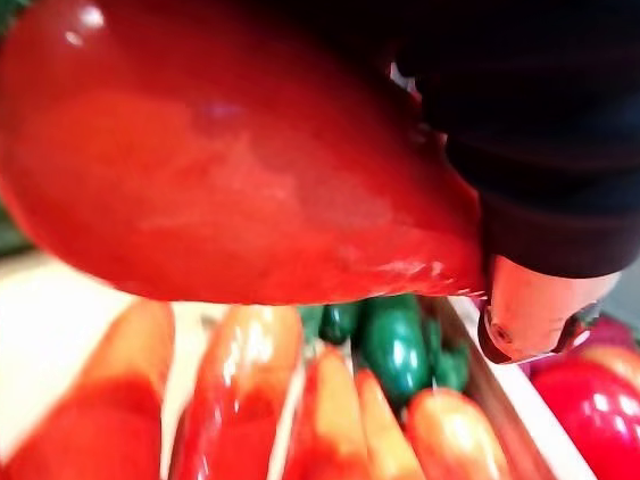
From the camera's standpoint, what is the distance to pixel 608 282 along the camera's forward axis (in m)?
0.073

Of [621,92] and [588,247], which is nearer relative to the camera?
[621,92]

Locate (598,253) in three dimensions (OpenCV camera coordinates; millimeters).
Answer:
(56, 3, 66)

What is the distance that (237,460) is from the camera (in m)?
0.105

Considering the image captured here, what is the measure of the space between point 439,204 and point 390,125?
0.87 inches

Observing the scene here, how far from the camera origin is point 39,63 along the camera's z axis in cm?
5.2

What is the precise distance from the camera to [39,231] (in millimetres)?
62

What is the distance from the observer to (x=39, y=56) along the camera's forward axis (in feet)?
0.169

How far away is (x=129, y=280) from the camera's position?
65 mm

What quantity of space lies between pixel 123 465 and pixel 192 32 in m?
0.104

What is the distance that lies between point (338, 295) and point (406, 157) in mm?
35

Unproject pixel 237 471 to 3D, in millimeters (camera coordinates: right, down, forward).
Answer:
(-25, 69, 103)

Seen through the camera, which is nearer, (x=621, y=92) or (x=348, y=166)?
(x=621, y=92)

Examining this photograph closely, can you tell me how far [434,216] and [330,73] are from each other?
0.125 feet

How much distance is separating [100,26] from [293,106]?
0.096 ft

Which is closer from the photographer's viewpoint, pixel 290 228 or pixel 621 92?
pixel 621 92

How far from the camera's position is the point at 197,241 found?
6.3cm

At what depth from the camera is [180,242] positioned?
0.204 feet

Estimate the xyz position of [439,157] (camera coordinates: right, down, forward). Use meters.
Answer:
(0.027, -0.018, 0.075)

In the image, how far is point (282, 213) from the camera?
0.213ft

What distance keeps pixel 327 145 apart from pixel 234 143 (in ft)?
0.056
